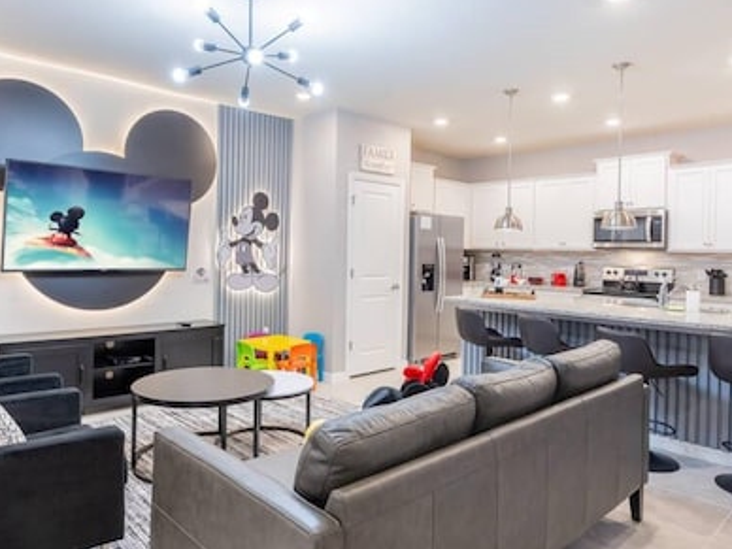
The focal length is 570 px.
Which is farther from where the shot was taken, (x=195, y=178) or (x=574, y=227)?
(x=574, y=227)

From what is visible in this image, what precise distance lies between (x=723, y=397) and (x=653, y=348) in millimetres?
494

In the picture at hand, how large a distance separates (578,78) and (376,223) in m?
2.43

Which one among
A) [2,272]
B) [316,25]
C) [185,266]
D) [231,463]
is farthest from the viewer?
[185,266]

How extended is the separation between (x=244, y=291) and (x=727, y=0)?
4.48 m

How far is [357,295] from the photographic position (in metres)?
5.95

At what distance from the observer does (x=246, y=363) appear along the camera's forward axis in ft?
17.7

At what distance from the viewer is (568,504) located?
2.31 metres

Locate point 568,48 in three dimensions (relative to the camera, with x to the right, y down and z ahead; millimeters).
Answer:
(1385, -1553, 3883)

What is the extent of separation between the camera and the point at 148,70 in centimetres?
450

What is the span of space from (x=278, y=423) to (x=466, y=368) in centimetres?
172

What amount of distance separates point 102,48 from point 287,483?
11.3 ft

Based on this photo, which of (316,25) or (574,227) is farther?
(574,227)

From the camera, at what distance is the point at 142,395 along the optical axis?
3124 mm

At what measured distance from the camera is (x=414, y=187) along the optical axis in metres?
6.95

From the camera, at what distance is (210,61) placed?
424 cm

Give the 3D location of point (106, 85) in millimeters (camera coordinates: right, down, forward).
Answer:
(-2221, -1614, 4774)

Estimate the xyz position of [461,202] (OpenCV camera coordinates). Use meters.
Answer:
(1.29, -0.98, 7.78)

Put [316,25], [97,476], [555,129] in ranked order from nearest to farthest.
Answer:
1. [97,476]
2. [316,25]
3. [555,129]

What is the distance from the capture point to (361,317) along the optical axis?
600cm

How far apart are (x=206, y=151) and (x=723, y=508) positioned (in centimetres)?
479

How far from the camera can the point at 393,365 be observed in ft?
20.9

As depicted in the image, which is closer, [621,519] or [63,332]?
[621,519]
